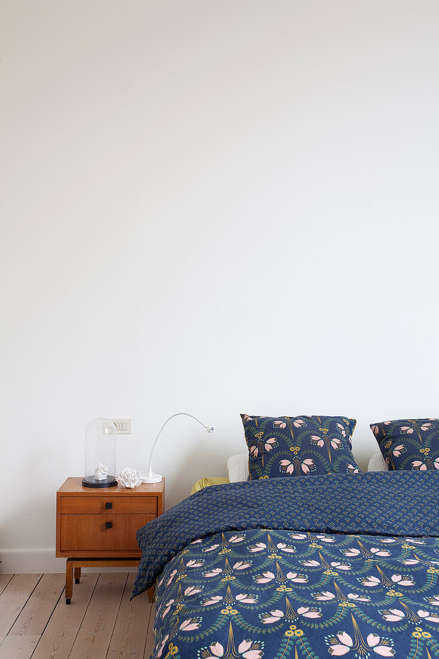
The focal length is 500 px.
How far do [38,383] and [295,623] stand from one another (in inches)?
75.6

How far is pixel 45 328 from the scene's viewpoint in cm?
262

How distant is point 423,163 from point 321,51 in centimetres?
84

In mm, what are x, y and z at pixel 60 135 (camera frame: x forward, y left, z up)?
(2666, 849, 1037)

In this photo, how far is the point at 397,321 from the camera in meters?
2.75

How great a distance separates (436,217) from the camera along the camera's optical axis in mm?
2795

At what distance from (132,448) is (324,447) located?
39.6 inches

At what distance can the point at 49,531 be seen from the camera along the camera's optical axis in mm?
2586

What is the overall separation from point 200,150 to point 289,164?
493 mm

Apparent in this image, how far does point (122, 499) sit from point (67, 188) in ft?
5.32

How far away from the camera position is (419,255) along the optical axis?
2.78 meters

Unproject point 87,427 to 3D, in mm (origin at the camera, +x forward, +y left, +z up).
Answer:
(2506, 663, -492)

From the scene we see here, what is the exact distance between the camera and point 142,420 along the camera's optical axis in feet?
8.65

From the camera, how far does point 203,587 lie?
1.27 metres

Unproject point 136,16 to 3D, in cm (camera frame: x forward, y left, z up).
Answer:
(272, 45, 171)

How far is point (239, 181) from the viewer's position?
2727mm

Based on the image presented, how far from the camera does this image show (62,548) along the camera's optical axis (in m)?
2.27

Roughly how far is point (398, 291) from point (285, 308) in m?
0.64
